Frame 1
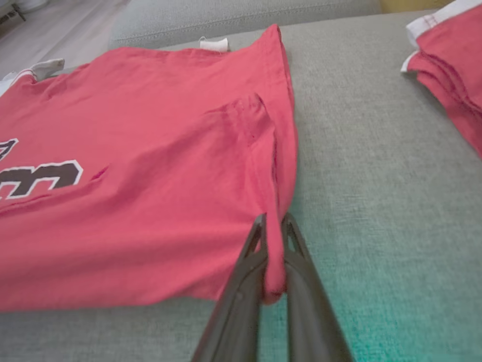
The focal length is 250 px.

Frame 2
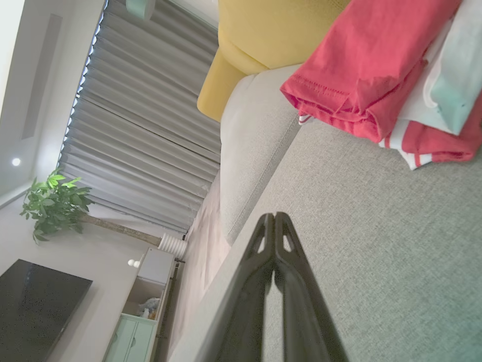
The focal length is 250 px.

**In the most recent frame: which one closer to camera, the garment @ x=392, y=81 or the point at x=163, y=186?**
the garment @ x=392, y=81

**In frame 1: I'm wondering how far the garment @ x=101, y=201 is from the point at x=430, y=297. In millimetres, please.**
167 millimeters

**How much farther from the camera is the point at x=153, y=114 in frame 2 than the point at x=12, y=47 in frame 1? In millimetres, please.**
1705 millimeters

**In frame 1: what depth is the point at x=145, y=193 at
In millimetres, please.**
142 millimeters

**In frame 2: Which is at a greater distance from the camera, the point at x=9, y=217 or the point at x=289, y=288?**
the point at x=9, y=217

